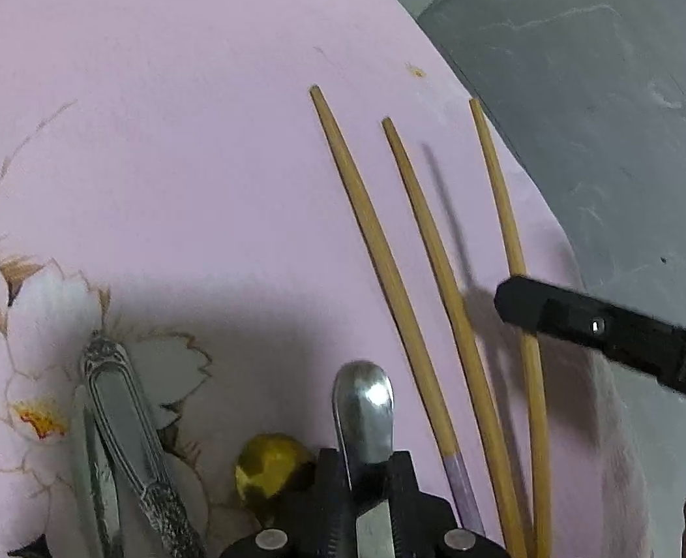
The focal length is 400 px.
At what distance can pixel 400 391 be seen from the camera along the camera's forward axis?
140mm

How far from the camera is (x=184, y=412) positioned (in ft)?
0.340

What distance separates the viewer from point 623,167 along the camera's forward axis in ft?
1.477

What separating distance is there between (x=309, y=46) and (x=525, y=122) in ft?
1.618

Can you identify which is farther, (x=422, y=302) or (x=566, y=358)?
(x=566, y=358)

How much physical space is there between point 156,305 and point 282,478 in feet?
0.209

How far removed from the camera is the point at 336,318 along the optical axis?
0.139 metres

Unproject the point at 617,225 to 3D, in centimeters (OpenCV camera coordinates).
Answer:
(38.7, -9.7, 47.7)

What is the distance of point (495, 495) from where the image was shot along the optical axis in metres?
0.140

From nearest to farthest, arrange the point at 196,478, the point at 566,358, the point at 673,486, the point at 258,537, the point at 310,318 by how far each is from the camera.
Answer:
the point at 258,537
the point at 196,478
the point at 310,318
the point at 566,358
the point at 673,486

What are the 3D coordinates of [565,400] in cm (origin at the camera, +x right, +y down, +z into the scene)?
(11.1, 5.6, 17.0)

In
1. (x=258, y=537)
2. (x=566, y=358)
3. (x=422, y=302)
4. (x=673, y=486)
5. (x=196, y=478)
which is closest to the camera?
(x=258, y=537)

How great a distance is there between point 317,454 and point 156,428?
50 millimetres

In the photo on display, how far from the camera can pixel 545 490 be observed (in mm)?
139

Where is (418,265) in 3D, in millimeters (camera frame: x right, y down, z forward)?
(32, -6, 167)

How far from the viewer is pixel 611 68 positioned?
0.419m

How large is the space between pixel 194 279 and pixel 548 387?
0.523 ft

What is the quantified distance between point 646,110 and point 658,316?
29.2cm

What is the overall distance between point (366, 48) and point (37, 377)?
0.774 ft

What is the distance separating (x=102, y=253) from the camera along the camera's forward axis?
0.359 feet

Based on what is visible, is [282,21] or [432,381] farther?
[282,21]

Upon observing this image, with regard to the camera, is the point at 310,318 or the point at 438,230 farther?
the point at 438,230

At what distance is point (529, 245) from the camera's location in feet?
0.676
